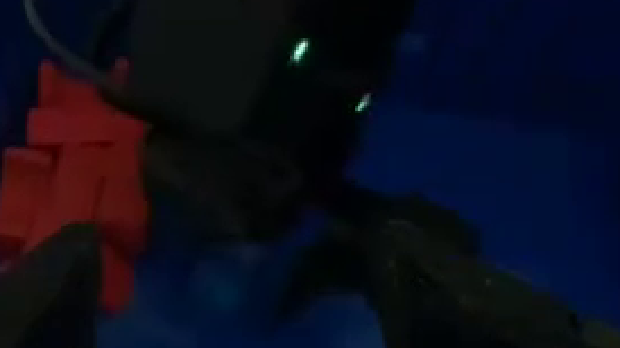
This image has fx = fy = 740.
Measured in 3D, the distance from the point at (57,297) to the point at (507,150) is 44.2cm.
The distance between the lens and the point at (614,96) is 47.3cm.
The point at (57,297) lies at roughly 7.6cm from the camera.
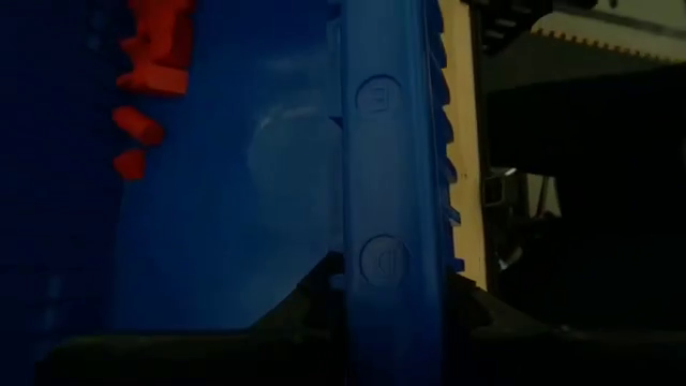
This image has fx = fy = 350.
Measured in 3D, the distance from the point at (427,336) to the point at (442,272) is 1.2cm.
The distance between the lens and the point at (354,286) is 6.9cm.
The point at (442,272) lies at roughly 6.7cm from the camera.
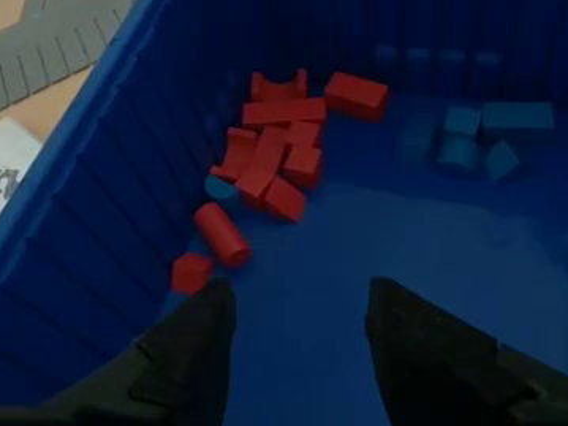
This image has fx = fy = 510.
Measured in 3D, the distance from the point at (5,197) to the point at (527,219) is 54.9cm.
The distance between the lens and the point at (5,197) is 57.4cm.
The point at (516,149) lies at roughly 49.3cm from the camera.
